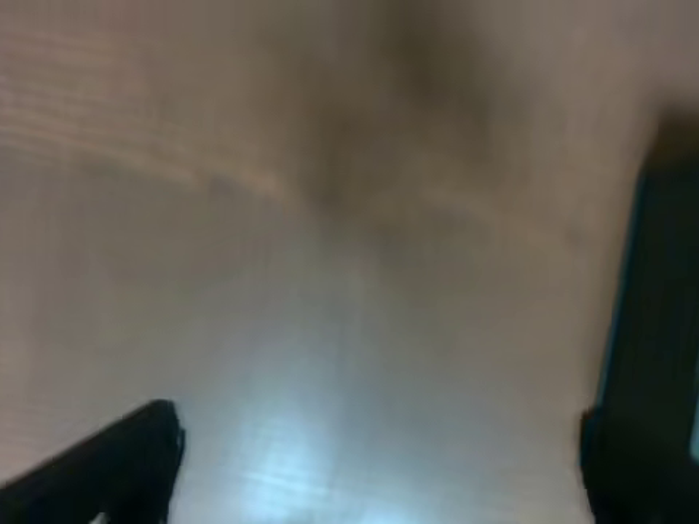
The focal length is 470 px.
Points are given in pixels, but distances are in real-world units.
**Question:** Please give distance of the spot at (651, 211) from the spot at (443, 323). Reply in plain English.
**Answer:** They're about 13.9 centimetres apart.

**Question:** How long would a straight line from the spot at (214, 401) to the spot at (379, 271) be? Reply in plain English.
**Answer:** approx 12.3 centimetres

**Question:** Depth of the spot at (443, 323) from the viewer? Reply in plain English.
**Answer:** Close to 28.4 centimetres.

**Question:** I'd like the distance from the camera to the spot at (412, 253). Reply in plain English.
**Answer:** That's 28.5 centimetres.

